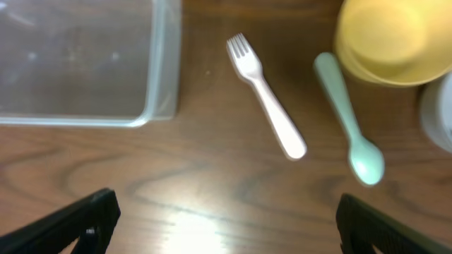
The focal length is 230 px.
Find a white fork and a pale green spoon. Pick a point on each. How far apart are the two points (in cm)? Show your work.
White fork: pixel (244, 57), depth ≈ 27.6 cm
Pale green spoon: pixel (366, 159), depth ≈ 25.4 cm
Offset across the image ≈ 18.1 cm
Depth offset = 27.6 - 25.4 = 2.2 cm
Total distance = sqrt(offset across the image^2 + depth offset^2) = sqrt(18.1^2 + 2.2^2) = 18.2 cm
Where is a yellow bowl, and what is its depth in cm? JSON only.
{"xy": [394, 32], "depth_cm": 26.1}
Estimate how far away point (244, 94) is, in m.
0.279
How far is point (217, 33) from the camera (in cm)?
28.4
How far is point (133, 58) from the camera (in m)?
0.293
